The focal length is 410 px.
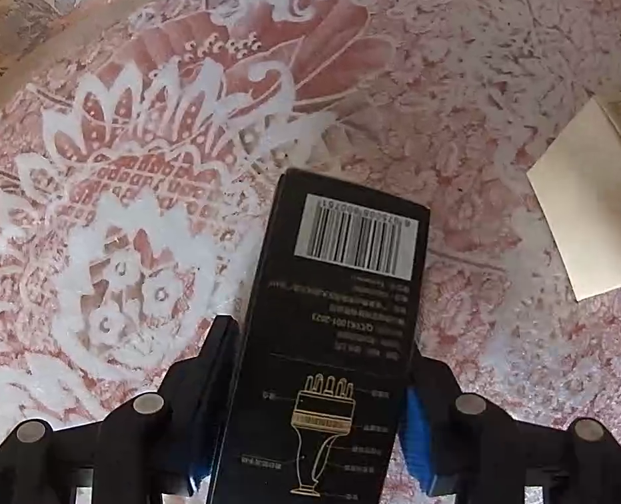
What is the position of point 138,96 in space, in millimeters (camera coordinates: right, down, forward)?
(-74, -65, 154)

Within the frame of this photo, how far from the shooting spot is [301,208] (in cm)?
9.3

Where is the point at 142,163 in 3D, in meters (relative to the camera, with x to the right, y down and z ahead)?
(-0.064, -0.033, 0.145)

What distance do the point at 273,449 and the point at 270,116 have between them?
115mm

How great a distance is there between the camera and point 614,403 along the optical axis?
0.110m

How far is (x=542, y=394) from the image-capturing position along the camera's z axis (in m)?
0.115

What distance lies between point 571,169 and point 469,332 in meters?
0.061

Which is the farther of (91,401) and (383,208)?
(91,401)

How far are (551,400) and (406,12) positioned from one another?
0.172 metres

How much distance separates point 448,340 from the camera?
0.401 feet

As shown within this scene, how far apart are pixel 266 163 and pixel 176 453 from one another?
0.102 m

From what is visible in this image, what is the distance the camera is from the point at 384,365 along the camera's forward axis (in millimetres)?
87

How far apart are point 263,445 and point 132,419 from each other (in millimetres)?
28

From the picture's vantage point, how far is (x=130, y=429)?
70mm

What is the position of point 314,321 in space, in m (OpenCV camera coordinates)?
(0.001, 0.015, 0.087)

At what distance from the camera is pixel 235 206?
0.138m

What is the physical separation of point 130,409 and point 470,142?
0.455ft

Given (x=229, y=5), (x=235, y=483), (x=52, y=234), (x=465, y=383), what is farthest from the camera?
(x=229, y=5)

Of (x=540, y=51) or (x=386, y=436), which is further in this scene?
(x=540, y=51)

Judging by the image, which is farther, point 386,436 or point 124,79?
point 124,79

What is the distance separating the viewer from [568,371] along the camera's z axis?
11.6cm

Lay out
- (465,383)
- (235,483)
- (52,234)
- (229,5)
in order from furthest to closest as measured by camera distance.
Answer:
(229,5) → (52,234) → (465,383) → (235,483)

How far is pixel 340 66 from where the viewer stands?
153 millimetres
